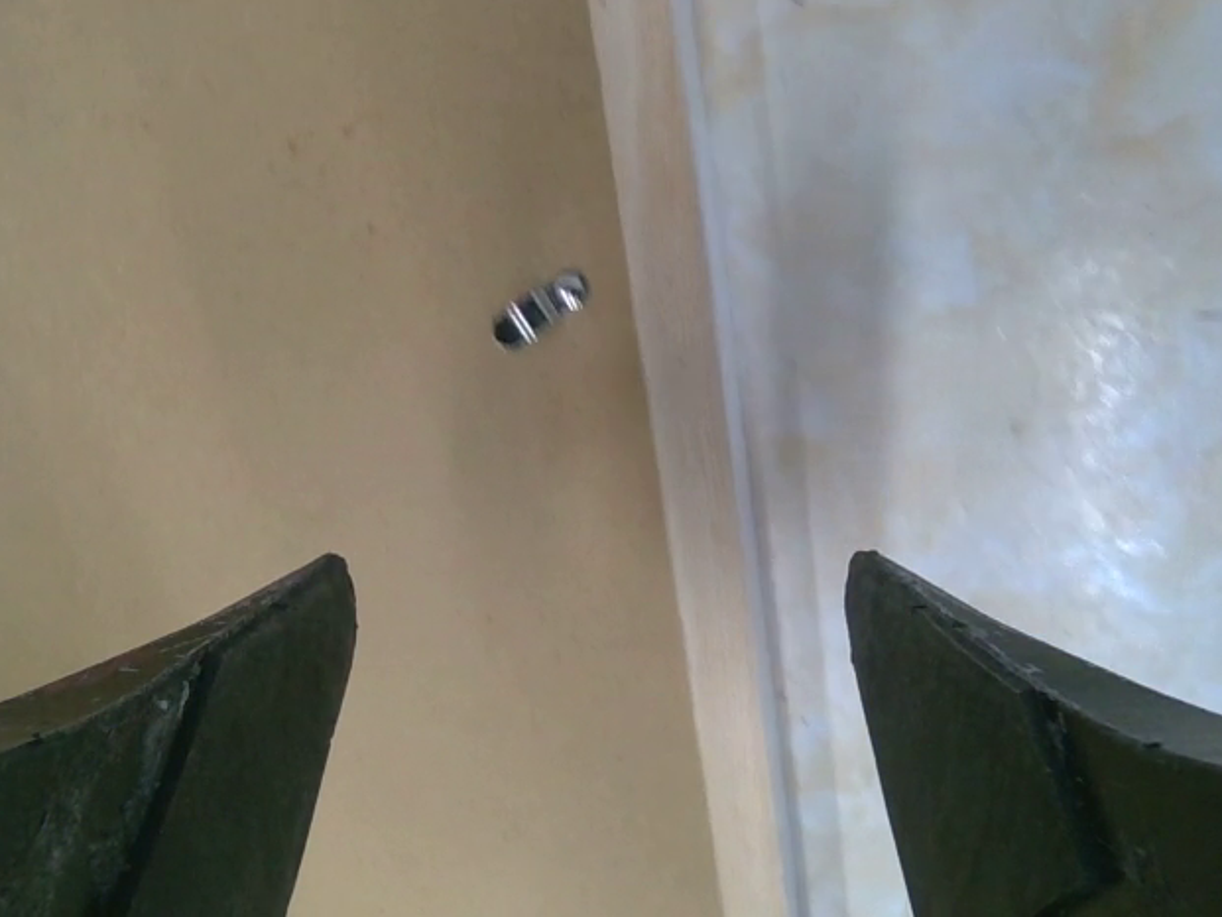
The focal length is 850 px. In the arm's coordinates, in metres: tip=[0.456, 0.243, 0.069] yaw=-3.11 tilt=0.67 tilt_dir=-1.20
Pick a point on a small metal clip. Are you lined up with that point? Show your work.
Small metal clip: pixel (555, 298)
Spot straight below the gripper: (653, 495)
Offset right in the image ≈ -0.022 m
Offset up in the image ≈ 0.044 m
Image right, in the arm's axes = (cos(yaw), sin(yaw)) = (cos(-3.11), sin(-3.11)) = (-1.000, -0.032)
Image up, in the arm's axes = (-sin(yaw), cos(yaw)) = (0.032, -1.000)
Move = offset right · image right + offset up · image up = -0.022 · (-1.000, -0.032) + 0.044 · (0.032, -1.000) = (0.023, -0.043) m
New position = tip + move = (0.456, 0.243) + (0.023, -0.043) = (0.479, 0.200) m
Length of the move = √(0.023² + (-0.043)²) = 0.049 m
Lined up (within 0.02 m)? 0.049 ≥ 0.02, so no
